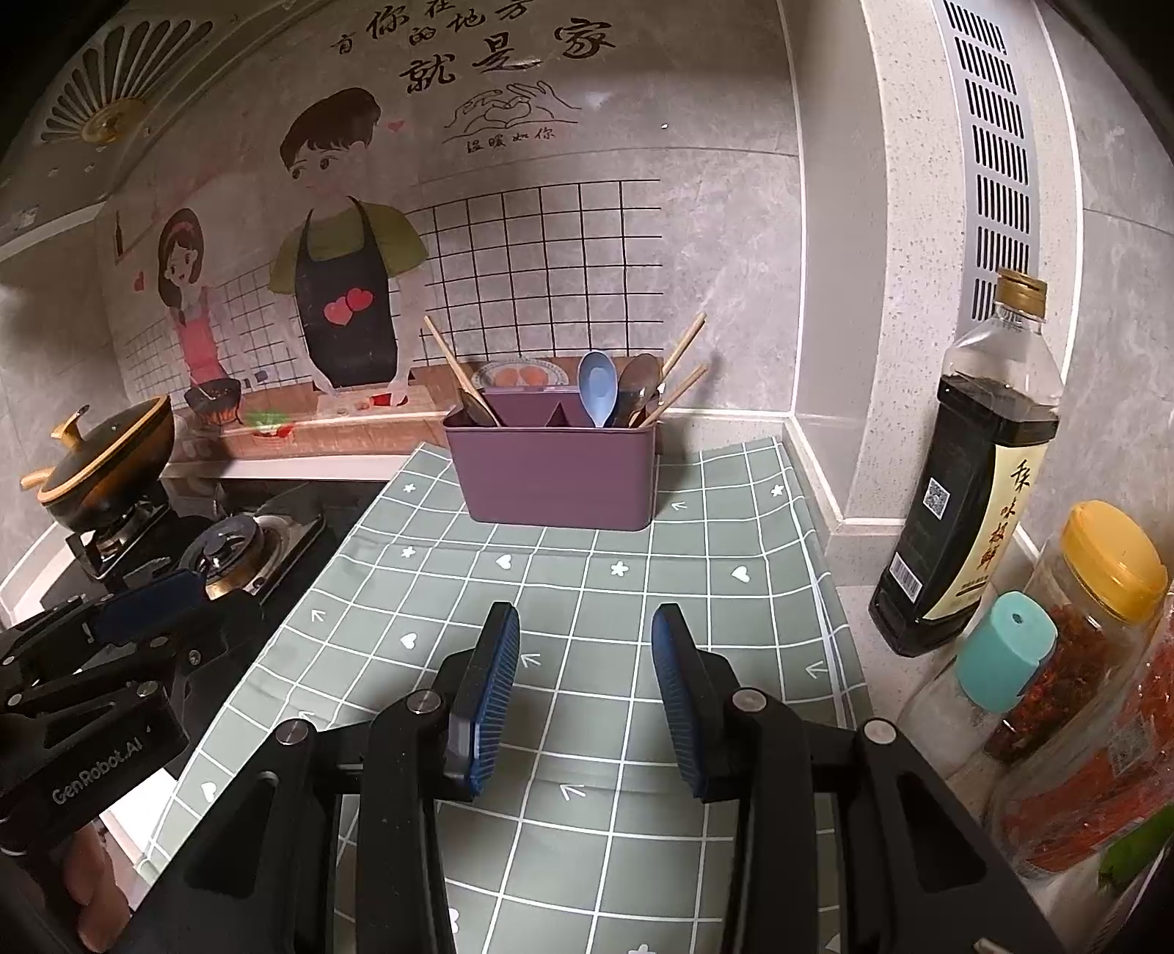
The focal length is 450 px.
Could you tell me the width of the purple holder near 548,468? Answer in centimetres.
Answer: Probably around 18.2 cm.
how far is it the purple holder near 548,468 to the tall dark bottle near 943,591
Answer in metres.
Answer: My estimate is 0.324 m.
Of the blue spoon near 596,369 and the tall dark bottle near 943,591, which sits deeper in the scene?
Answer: The blue spoon is further.
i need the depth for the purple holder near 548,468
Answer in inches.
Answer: 15.3 in from the camera.
